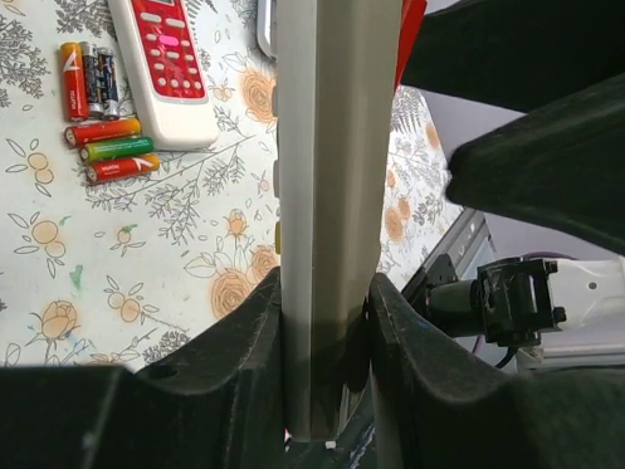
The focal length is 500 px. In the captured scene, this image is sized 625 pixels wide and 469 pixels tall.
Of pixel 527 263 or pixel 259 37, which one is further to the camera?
pixel 527 263

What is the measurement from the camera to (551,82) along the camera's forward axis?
0.138m

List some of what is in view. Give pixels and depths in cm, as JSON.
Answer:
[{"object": "red-and-white remote", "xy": [159, 42], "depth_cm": 31.1}, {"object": "remote control", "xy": [333, 103], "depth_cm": 8.0}, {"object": "loose batteries", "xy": [103, 130], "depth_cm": 27.6}]

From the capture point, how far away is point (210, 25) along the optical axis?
37.7cm

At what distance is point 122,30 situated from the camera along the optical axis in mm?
299

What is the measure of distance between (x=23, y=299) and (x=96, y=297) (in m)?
0.036

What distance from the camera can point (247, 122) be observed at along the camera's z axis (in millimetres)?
388

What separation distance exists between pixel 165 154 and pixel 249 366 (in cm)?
26.4

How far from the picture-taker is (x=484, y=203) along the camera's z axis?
9.3cm

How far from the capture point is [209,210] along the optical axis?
1.114ft

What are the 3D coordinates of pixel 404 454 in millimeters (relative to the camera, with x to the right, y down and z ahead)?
(13, 31, 69)

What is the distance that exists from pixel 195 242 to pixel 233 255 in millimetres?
34

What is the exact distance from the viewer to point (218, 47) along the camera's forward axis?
37.8 cm

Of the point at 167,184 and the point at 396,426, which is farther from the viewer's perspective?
the point at 167,184

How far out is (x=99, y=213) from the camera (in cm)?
27.6

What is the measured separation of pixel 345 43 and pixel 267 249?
307 millimetres

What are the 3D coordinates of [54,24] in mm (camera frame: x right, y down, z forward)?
(-143, -117, 276)

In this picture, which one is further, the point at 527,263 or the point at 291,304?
the point at 527,263
